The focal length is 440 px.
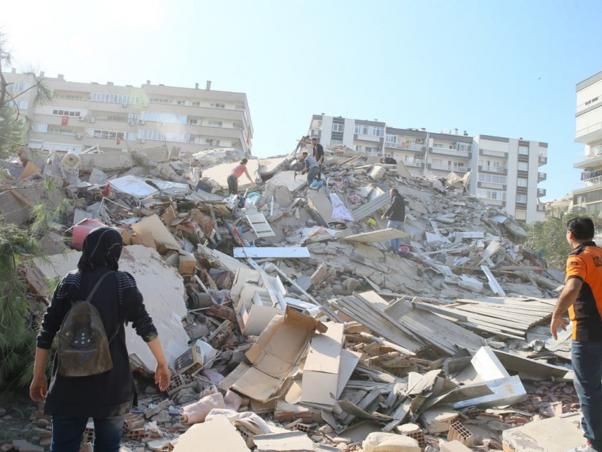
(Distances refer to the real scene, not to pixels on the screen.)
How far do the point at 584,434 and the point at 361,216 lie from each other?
8.19 meters

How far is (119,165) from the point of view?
1065 cm

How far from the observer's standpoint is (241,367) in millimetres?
4264

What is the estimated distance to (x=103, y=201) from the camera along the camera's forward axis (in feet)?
24.7

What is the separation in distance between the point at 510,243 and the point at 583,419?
9.63 metres

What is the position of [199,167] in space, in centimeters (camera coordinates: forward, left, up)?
(1409, 329, 188)

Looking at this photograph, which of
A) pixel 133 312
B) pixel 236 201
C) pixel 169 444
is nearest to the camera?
pixel 133 312

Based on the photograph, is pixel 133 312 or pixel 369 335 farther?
pixel 369 335

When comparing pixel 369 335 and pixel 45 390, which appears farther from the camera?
pixel 369 335

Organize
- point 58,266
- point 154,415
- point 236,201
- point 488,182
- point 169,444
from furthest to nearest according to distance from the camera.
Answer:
point 488,182 > point 236,201 > point 58,266 > point 154,415 > point 169,444

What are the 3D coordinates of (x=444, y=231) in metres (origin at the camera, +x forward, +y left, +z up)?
(12.01, -3.88, -0.16)

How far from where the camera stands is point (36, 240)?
314 centimetres

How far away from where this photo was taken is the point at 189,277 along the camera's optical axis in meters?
5.79

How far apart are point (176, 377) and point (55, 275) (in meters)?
1.58

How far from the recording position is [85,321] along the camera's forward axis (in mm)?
1892

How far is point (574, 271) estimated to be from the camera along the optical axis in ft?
9.27

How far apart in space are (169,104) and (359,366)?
1794 inches

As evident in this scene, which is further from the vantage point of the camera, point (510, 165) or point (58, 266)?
point (510, 165)

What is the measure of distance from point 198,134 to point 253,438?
44533mm

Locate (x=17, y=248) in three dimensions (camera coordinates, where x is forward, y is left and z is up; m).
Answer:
(3.00, 1.98, -0.16)

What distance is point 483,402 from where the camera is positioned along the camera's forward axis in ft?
12.1

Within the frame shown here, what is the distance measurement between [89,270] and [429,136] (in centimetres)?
5693

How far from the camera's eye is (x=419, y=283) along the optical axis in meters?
8.88
